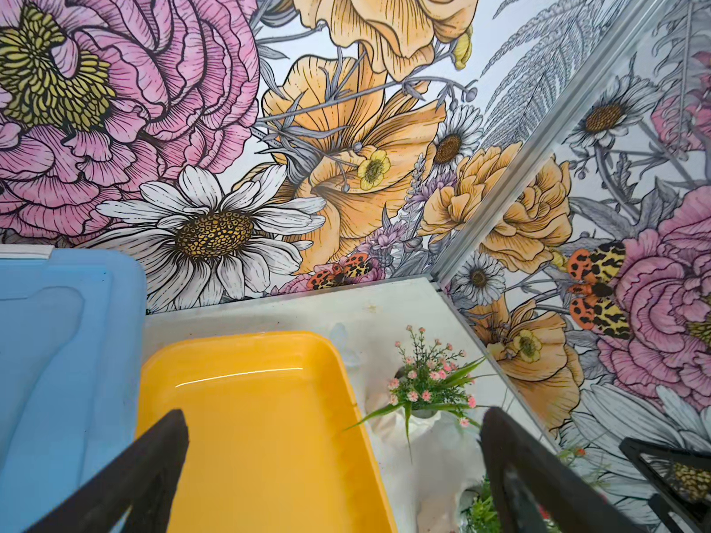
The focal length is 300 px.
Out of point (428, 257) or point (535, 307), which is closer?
point (535, 307)

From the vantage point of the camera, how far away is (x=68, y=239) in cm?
32.6

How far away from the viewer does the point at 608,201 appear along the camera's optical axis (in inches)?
21.31

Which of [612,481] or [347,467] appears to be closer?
[347,467]

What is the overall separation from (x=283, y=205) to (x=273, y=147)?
0.089 meters

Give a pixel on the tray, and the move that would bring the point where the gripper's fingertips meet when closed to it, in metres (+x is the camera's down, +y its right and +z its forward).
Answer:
[261,416], offset (0.140, -0.122, 0.304)

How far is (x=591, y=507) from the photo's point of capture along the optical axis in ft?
0.217

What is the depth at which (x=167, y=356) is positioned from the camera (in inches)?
13.59

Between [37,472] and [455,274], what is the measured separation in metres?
0.781

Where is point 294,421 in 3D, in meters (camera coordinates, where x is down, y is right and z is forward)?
(0.200, -0.086, 0.414)

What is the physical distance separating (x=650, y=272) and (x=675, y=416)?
213mm

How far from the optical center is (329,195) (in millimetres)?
466

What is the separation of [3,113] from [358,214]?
0.424 meters

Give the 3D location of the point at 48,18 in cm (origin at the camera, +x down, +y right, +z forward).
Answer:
(-18.0, -23.7, 21.1)

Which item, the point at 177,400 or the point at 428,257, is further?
the point at 428,257

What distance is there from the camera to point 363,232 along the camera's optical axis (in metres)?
0.569

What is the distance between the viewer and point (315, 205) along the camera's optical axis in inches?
18.43

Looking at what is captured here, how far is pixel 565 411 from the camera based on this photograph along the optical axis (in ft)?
2.056
